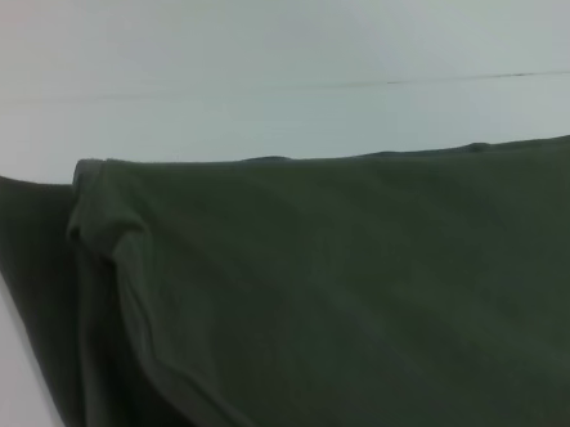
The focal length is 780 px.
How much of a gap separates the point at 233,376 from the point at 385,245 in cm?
10.9

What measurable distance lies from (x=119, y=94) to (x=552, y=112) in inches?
11.03

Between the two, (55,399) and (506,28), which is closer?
(55,399)

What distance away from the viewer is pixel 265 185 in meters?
0.348

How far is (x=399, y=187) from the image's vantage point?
1.248 ft

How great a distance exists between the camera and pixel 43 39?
397 mm

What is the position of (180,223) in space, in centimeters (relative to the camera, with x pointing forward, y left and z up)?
(31.2, 4.2, -0.4)

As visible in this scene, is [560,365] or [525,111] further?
[525,111]

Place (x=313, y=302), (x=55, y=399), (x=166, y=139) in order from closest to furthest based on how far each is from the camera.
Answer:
(x=55, y=399), (x=313, y=302), (x=166, y=139)

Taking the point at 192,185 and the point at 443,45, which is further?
the point at 443,45

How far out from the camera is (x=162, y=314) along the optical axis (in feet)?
0.893

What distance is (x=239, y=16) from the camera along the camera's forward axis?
1.584 feet

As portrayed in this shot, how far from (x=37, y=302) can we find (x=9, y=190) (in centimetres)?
5.5

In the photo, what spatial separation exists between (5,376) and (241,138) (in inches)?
7.01

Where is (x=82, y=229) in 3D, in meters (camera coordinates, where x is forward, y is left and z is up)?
(0.290, 0.075, -0.006)

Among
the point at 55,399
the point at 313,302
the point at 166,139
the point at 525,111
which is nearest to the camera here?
the point at 55,399

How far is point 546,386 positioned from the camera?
30.7 centimetres

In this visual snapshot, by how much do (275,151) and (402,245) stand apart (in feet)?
0.261

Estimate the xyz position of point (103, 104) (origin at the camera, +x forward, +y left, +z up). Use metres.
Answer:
(0.369, 0.086, 0.052)

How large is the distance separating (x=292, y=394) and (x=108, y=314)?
0.069 metres

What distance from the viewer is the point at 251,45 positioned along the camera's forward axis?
1.501 ft

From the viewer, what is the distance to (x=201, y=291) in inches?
11.36

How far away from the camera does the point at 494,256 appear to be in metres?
0.364
